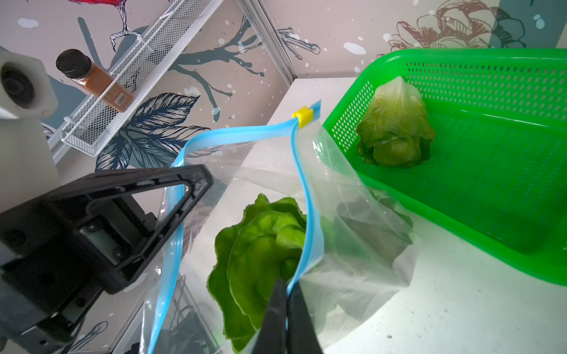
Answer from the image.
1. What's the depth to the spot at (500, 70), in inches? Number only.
11.8
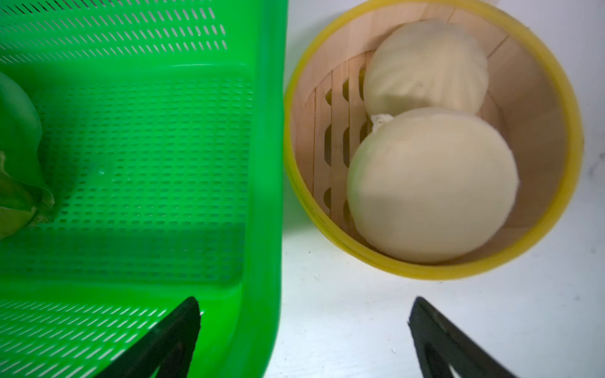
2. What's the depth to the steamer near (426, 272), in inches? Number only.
4.2
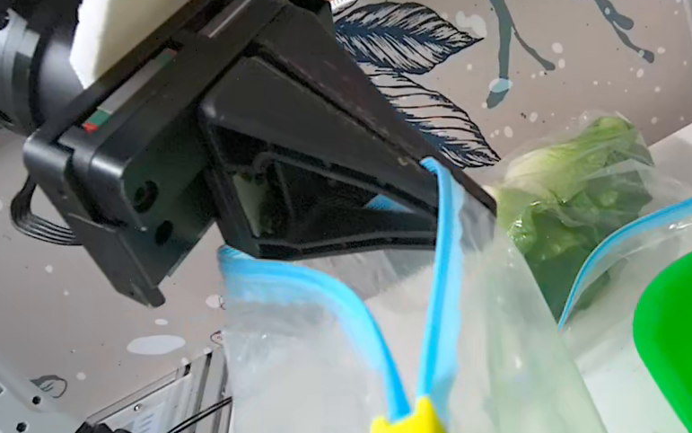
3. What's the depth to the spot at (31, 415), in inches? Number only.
19.3
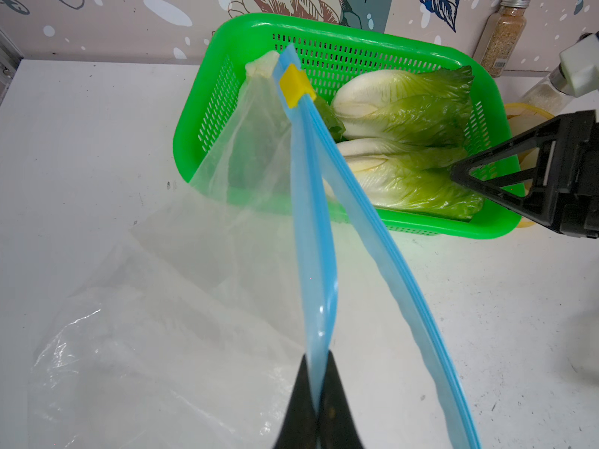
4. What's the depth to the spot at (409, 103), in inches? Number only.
12.0
